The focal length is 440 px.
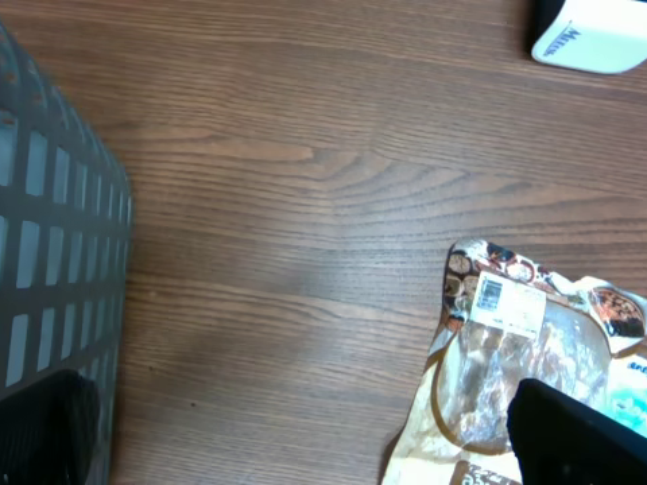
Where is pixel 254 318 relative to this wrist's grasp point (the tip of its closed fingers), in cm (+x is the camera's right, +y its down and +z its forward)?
(-5.1, 2.8, 25.8)

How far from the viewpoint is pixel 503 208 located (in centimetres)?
37.7

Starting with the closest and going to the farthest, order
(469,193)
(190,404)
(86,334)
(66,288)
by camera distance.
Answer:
1. (66,288)
2. (86,334)
3. (190,404)
4. (469,193)

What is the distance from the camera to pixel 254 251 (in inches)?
14.03

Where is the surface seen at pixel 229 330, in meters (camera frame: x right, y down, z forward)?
(-0.076, 0.071, 0.351)

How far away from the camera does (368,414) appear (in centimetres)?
35.6

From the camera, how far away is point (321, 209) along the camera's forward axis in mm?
363

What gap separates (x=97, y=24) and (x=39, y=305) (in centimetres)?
29.0

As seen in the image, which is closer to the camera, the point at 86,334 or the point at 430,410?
the point at 86,334

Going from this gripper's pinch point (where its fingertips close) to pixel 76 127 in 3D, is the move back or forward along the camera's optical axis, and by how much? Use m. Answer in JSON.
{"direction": "forward", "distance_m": 0.109}

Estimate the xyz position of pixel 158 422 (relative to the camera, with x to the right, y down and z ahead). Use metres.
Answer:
(-0.132, 0.144, 0.342)

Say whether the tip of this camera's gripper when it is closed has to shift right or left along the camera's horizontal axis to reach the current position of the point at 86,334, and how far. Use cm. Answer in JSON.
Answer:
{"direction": "left", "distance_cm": 12.7}

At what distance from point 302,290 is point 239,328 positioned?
0.060 m

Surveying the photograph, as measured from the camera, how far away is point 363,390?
357 mm

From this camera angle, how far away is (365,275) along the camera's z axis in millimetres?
363

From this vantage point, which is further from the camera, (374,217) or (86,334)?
(374,217)

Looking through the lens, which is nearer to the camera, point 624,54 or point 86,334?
point 86,334

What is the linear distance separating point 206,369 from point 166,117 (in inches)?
8.25

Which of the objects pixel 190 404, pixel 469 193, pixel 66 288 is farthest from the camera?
pixel 469 193

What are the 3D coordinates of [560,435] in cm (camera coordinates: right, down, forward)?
(4.3, 3.5, 8.1)

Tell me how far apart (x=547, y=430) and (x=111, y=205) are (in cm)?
27.1

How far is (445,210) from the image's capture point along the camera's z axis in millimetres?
372

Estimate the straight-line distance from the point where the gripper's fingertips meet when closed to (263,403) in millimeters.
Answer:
276

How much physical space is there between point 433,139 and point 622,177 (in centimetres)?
16.7

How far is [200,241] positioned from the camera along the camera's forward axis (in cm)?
35.3

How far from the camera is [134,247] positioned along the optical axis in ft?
1.144

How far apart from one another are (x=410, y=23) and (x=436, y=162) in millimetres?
123
